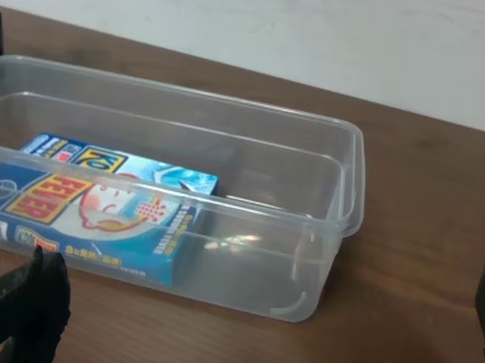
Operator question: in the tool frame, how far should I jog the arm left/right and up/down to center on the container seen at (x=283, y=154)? 0.7 cm right / 8.7 cm down.
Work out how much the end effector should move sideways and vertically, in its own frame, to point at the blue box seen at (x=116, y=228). 10.3 cm left / 9.4 cm down.
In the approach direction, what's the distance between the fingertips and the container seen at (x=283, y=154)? 24.2 cm.
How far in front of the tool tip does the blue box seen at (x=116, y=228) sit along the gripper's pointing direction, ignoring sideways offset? 14.7 cm.
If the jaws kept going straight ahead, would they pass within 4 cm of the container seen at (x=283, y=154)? No.
